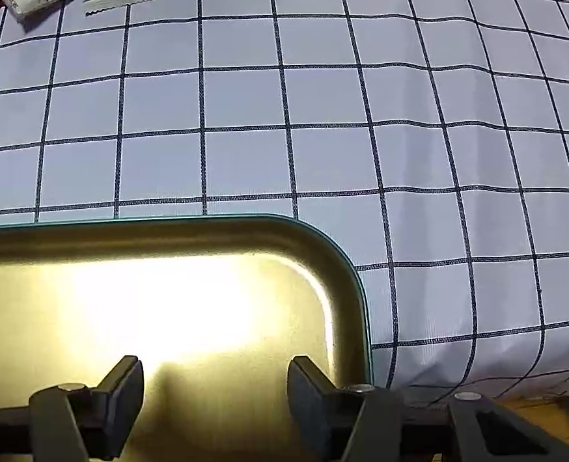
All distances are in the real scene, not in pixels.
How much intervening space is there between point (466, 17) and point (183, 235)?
0.215m

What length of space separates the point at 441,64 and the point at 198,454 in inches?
9.22

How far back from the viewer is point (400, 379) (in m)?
0.215

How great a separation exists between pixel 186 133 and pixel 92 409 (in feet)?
0.543

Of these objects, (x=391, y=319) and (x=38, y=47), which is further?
(x=38, y=47)

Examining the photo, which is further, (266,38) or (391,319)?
(266,38)

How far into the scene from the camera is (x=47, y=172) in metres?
0.221

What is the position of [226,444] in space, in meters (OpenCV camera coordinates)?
(-0.022, 0.090, 0.190)

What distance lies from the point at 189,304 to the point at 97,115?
110 mm

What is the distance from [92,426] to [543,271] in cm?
22.4

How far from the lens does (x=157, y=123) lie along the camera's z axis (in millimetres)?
232

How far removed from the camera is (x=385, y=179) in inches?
9.10

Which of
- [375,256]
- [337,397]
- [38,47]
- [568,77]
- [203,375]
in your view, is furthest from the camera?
[568,77]

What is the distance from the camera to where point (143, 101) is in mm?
234

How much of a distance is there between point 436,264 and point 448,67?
0.114 metres

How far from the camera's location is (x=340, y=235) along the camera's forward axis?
0.729 ft

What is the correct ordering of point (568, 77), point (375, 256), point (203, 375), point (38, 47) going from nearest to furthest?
point (203, 375) → point (375, 256) → point (38, 47) → point (568, 77)

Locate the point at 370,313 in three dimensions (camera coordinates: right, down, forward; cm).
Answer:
(3.9, 3.6, 21.2)

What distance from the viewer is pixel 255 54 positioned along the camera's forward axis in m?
0.246

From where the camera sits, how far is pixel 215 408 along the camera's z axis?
19.4cm

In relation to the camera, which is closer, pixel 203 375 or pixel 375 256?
pixel 203 375

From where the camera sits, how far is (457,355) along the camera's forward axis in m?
0.214

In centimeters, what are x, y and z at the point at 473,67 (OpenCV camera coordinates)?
(11.1, -9.3, 25.4)
